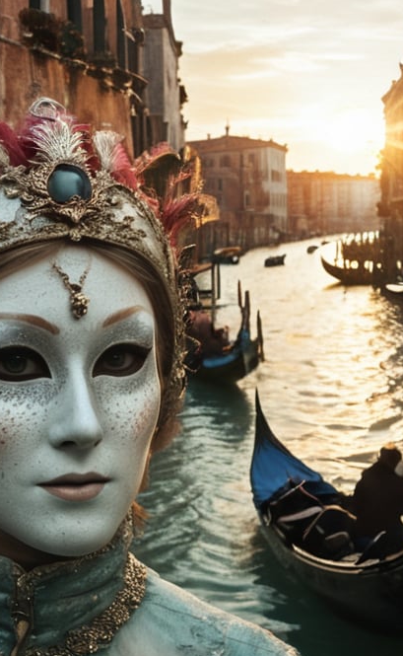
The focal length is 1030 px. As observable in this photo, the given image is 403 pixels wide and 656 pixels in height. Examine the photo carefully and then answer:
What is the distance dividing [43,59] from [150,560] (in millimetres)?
5254

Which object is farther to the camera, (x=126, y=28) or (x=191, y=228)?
(x=126, y=28)

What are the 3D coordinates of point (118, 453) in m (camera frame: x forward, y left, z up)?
(1.07, 0.09, -0.13)

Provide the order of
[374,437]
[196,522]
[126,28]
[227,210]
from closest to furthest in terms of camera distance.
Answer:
[196,522]
[374,437]
[126,28]
[227,210]

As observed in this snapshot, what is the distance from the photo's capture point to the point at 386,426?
12.7m

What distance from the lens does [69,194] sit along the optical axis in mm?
1101

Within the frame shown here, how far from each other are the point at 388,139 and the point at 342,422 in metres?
30.9

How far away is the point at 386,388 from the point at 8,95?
822 cm

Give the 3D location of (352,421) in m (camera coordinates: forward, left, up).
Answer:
(13.20, -1.94, -1.20)

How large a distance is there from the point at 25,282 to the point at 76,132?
0.72ft

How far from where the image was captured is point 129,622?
1157 mm

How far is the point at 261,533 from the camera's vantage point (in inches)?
324

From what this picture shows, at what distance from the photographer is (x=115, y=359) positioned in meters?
1.13

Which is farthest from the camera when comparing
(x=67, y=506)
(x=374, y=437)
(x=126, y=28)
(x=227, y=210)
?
(x=227, y=210)

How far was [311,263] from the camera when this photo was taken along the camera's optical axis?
56.0m

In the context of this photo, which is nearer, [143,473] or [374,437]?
[143,473]

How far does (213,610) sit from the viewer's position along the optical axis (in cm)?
121

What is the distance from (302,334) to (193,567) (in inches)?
620

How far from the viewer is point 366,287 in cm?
3540

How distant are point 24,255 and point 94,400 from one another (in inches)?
6.5

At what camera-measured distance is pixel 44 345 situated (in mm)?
1072

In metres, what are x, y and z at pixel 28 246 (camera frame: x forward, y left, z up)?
(1.08, 0.18, 0.08)

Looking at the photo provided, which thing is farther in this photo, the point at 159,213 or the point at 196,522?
the point at 196,522
